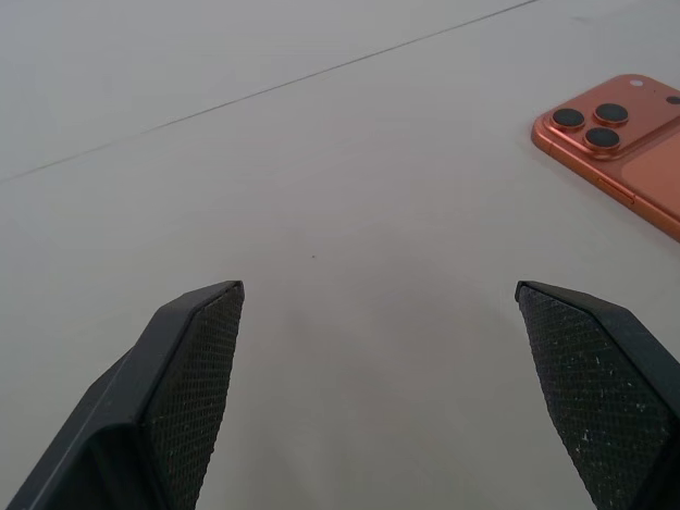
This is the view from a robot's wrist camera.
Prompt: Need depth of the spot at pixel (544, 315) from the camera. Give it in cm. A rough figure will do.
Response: About 9 cm.

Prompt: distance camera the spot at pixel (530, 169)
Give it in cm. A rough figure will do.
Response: About 21 cm.

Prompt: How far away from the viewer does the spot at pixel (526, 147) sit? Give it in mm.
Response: About 218 mm.

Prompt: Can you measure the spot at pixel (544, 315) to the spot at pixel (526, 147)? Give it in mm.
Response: About 155 mm.

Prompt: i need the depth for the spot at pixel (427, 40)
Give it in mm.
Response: About 294 mm.

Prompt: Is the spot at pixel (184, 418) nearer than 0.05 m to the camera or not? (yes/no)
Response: No.

